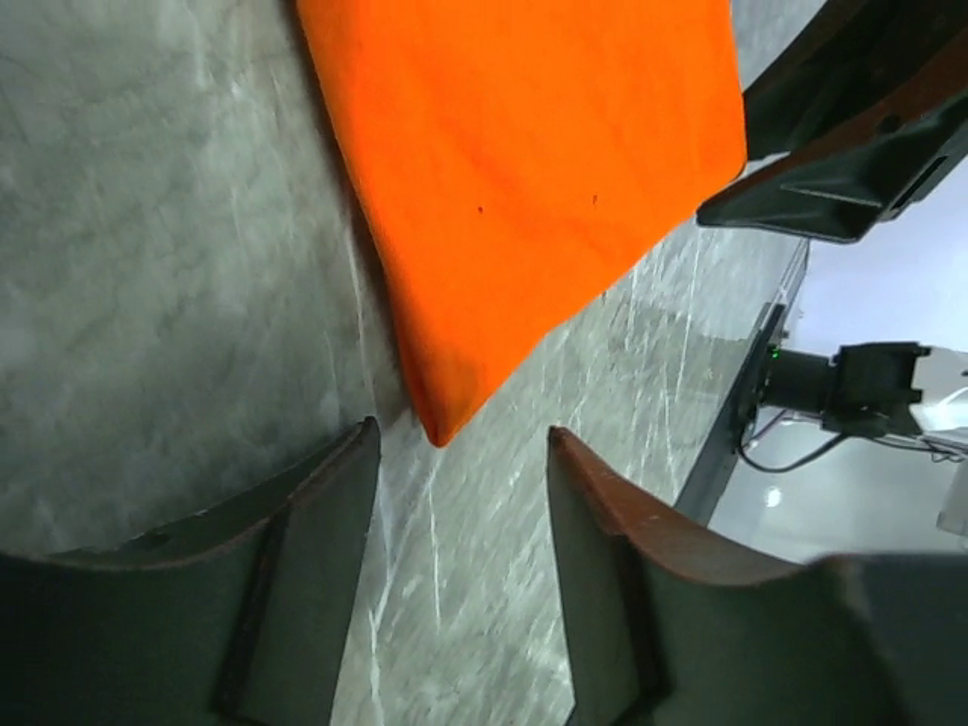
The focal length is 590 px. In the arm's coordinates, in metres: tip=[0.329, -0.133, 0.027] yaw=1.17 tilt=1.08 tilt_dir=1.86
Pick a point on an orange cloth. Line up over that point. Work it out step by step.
Orange cloth: at (525, 142)
Spot straight below the gripper: (416, 424)
Error right in the picture ≈ 0.031 m
Error up in the picture ≈ 0.072 m
Picture right, in the arm's axes = (cos(yaw), sin(yaw)) = (cos(1.17), sin(1.17)) = (0.390, 0.921)
Picture up, in the arm's axes = (-sin(yaw), cos(yaw)) = (-0.921, 0.390)
Move = error right * picture right + error up * picture up = 0.031 * (0.390, 0.921) + 0.072 * (-0.921, 0.390) = (-0.054, 0.057) m
Goal = tip + move = (0.329, -0.133) + (-0.054, 0.057) = (0.275, -0.076) m
Length of the move = sqrt((-0.054)^2 + 0.057^2) = 0.079 m
Lined up before moving (within 0.02 m)? 0.079 >= 0.02, so no
